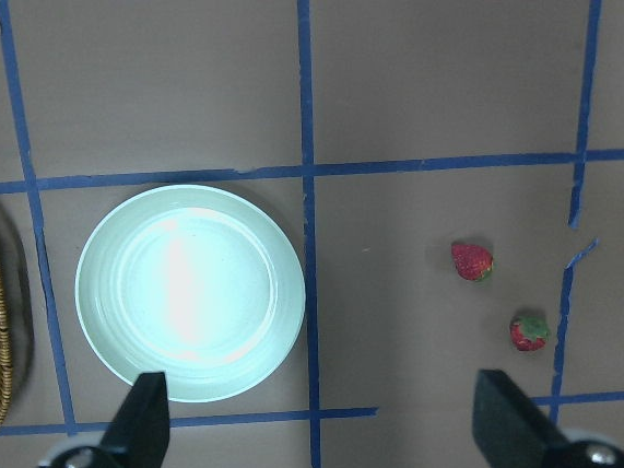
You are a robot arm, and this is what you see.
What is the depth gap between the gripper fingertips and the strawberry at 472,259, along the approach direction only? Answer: Roughly 11.3 inches.
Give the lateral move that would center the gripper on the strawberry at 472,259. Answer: 5.7 inches right.
